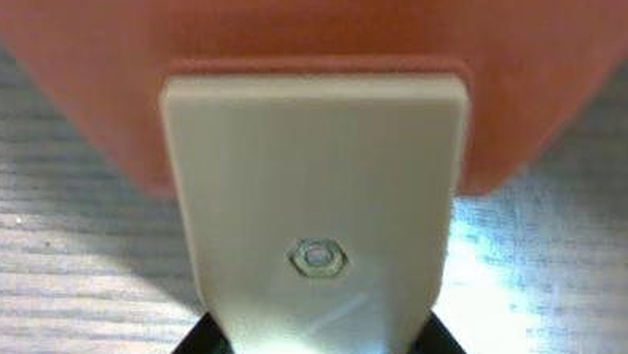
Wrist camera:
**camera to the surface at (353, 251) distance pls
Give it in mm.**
69 mm

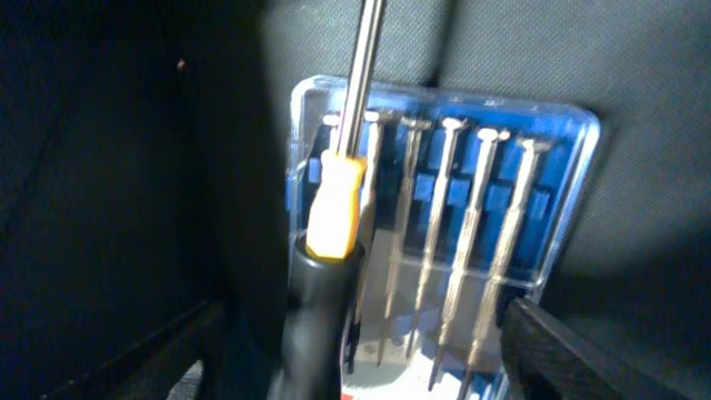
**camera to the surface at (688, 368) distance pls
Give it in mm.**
107 mm

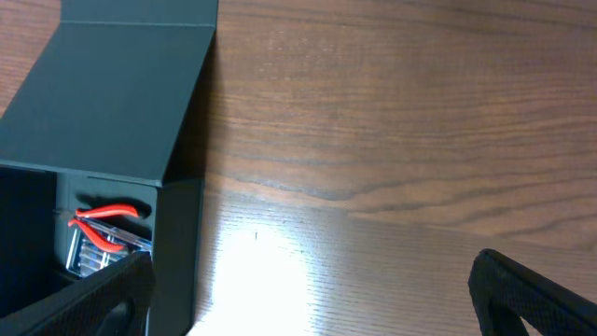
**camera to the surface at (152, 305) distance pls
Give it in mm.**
83 mm

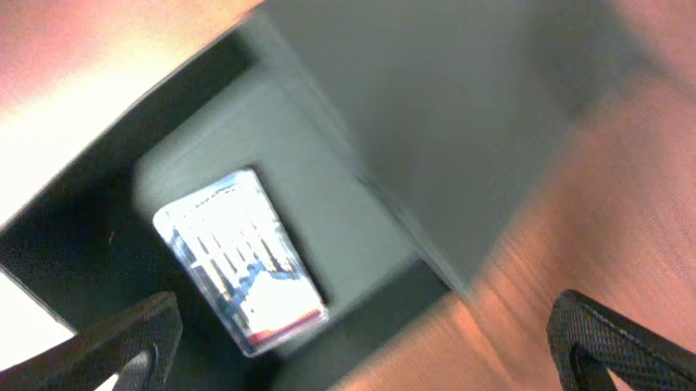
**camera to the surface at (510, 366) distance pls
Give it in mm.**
325 mm

